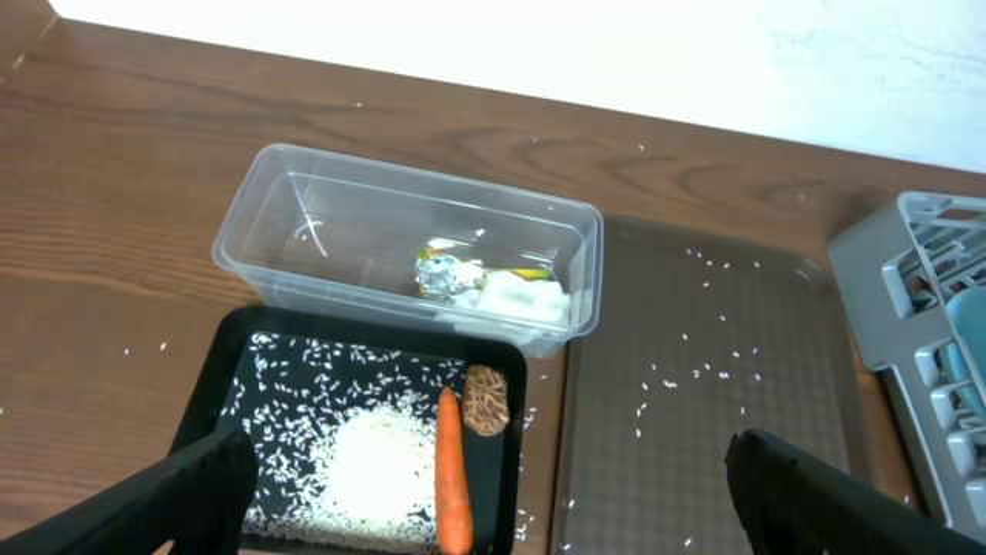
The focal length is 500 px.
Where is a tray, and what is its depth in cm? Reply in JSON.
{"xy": [641, 492], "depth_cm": 44.3}
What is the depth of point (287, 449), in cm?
42.4
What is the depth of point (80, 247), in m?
0.491
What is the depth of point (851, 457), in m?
0.481
